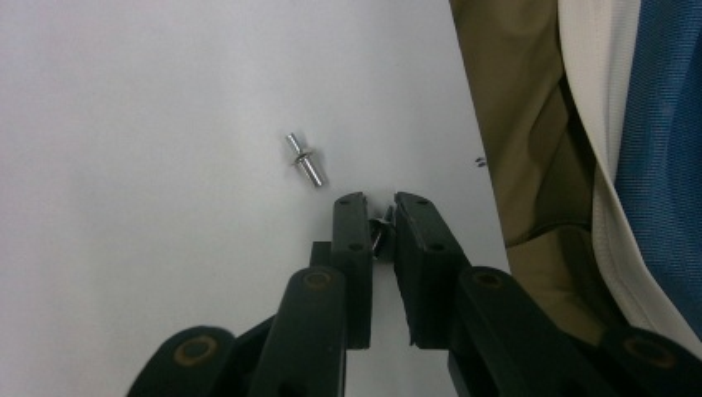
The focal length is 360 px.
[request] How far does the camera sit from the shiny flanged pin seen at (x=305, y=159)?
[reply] approximately 108 millimetres
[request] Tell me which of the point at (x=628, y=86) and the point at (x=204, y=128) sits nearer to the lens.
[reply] the point at (x=204, y=128)
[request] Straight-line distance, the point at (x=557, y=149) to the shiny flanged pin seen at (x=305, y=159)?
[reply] approximately 107 millimetres
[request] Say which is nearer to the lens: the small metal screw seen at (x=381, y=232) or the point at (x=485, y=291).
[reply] the point at (x=485, y=291)
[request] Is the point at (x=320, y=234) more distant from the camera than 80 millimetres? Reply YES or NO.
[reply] YES
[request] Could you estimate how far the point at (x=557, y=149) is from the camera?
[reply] approximately 148 millimetres
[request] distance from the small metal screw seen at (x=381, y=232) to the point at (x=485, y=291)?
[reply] approximately 38 millimetres
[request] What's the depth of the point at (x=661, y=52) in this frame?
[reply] approximately 122 millimetres
